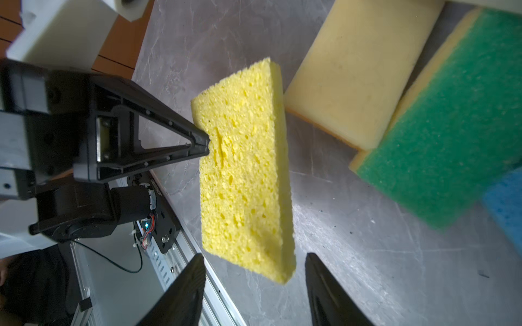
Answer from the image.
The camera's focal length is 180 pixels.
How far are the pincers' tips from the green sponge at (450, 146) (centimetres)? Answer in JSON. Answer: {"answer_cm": 14.4}
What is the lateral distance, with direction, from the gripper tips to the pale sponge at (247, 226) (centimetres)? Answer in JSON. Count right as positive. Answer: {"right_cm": -0.4}
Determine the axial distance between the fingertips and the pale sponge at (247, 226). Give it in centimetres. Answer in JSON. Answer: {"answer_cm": 2.6}
